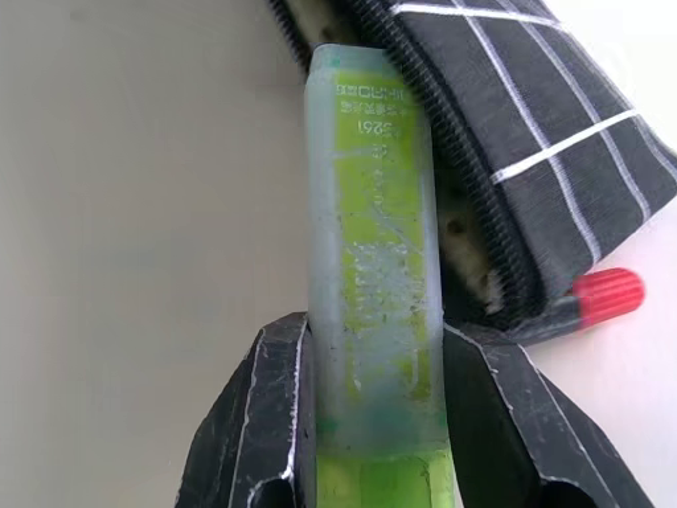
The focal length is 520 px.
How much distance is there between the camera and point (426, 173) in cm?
10.0

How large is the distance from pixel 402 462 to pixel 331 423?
0.01 m

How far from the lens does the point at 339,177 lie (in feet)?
0.32

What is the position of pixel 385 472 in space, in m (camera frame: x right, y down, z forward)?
(0.008, 0.037, 0.086)

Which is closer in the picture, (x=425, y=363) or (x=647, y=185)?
(x=425, y=363)

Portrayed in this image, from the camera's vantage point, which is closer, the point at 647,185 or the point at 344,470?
the point at 344,470

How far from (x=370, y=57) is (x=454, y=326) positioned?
0.05m

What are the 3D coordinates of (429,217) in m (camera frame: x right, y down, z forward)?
(0.017, -0.007, 0.098)

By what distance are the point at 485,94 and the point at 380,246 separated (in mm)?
38

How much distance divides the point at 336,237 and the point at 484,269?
3.4 centimetres

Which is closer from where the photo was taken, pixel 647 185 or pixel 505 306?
pixel 505 306

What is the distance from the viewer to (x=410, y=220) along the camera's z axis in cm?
9.7

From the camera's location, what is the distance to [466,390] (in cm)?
8.2

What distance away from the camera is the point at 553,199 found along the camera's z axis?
116mm

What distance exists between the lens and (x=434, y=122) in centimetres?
10.1

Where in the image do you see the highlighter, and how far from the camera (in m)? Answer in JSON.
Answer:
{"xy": [372, 275], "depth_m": 0.093}

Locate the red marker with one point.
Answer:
[604, 296]

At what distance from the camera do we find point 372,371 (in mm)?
89

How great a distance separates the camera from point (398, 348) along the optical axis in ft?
0.30
